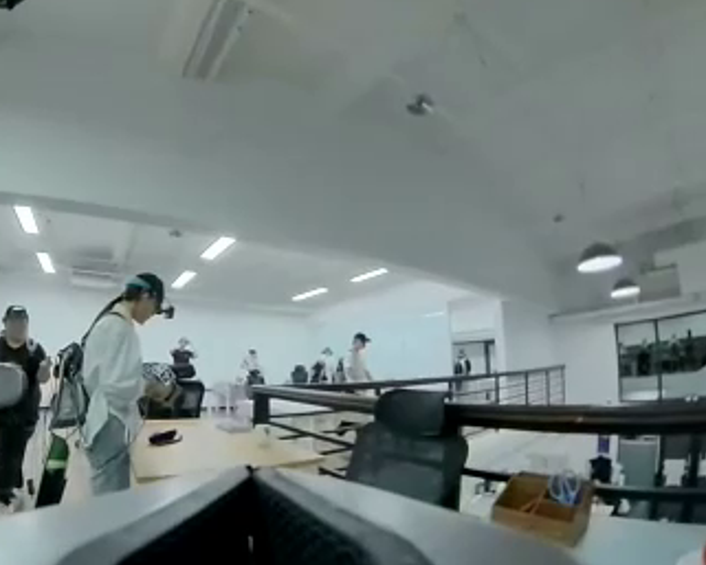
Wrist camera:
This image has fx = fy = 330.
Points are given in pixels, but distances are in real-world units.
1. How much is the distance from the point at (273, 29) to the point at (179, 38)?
about 72.6 centimeters
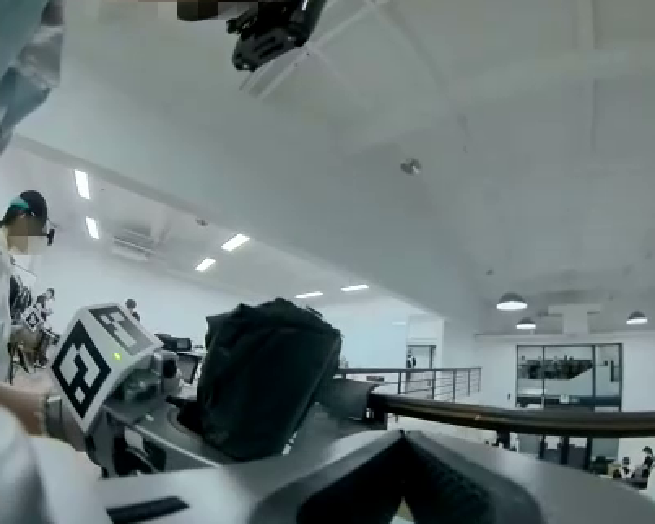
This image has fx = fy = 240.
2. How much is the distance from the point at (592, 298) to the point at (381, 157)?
about 641.0 centimeters
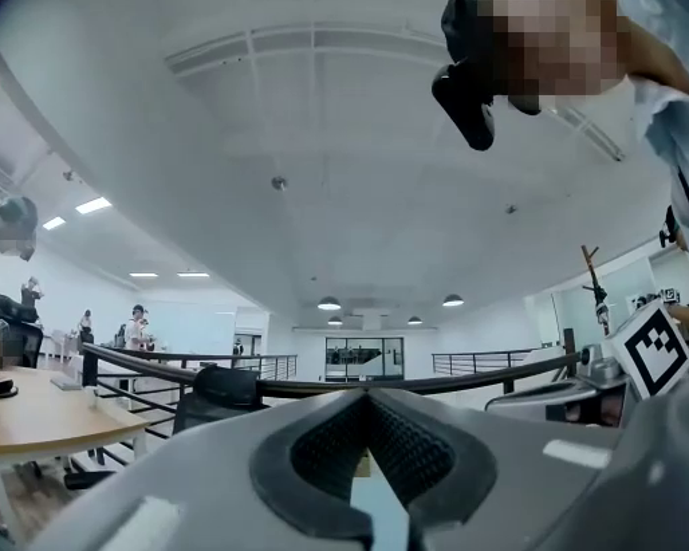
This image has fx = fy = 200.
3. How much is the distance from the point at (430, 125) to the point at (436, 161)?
about 60.0 centimeters
